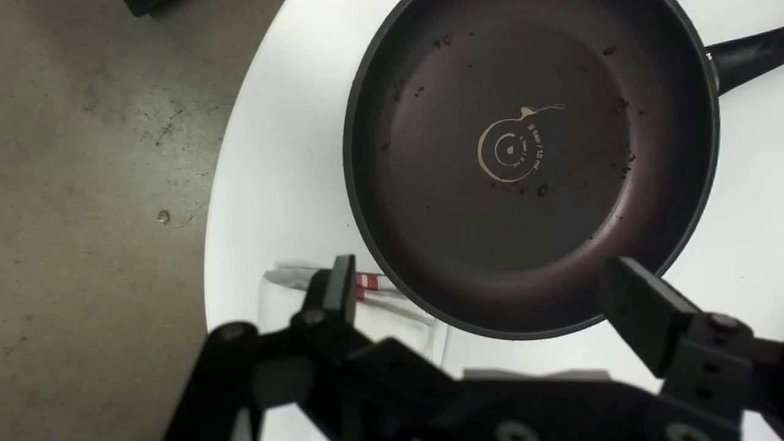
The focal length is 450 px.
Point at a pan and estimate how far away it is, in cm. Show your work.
Pixel: (531, 132)
Edges: (344, 169), (715, 169)
Size in pixels = 715 - 344 = 371 px
Physical size ≈ 31.1 cm
Depth = focal length × physical size / size in pixels = 450 × 31.1 / 371 = 37.7 cm
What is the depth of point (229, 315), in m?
0.407
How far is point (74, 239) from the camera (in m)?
1.072
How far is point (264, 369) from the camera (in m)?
0.103
